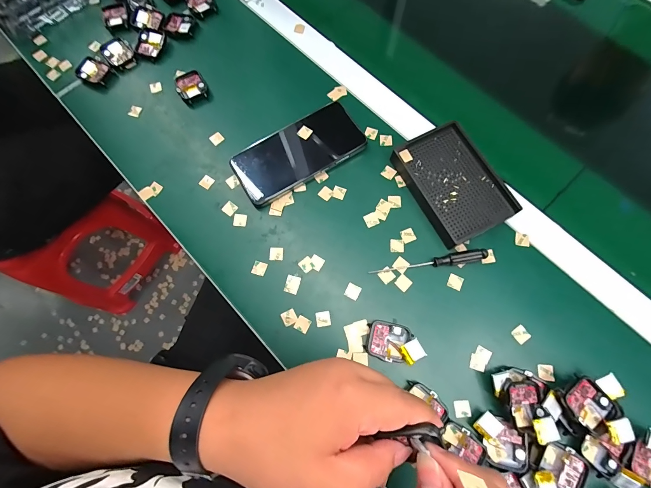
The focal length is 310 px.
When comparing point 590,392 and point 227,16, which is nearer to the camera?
point 590,392

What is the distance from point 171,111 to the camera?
426 mm

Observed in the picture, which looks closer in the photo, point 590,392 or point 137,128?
point 590,392

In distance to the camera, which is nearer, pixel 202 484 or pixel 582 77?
pixel 202 484

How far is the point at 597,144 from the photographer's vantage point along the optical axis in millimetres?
804

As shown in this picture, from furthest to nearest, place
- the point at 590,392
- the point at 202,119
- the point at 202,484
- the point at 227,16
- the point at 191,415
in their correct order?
the point at 227,16, the point at 202,119, the point at 590,392, the point at 202,484, the point at 191,415

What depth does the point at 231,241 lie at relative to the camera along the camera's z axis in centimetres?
37.0

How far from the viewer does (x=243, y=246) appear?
369mm

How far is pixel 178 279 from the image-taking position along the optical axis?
43.41 inches

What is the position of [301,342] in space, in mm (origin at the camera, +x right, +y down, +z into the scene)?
(-27, 107, 335)

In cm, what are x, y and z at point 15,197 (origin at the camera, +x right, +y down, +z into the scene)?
(-56.1, -8.3, 55.8)

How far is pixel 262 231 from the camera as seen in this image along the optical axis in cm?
37.3

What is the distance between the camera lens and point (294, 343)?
0.334 meters

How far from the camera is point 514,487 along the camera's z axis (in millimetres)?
288

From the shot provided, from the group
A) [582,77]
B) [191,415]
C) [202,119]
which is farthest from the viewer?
[582,77]

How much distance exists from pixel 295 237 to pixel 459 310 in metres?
0.203

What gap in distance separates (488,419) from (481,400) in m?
0.020

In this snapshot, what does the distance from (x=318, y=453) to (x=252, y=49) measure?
1.674ft

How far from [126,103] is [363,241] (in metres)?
0.378

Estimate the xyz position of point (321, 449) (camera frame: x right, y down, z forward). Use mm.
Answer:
(-2, 117, 175)

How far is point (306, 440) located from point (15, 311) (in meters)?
1.504

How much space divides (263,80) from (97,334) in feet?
3.501

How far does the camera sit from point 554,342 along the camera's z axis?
0.332 meters
